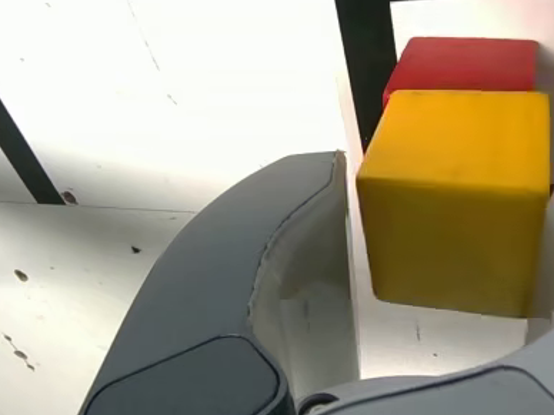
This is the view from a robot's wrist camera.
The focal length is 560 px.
Tell me how far into the scene point 417,177 sits, measured from the camera.
=> about 11 cm
What distance is point 460,54 from the camera at?
=> about 16 cm
Camera-to-point 167,347 range?
=> about 8 cm
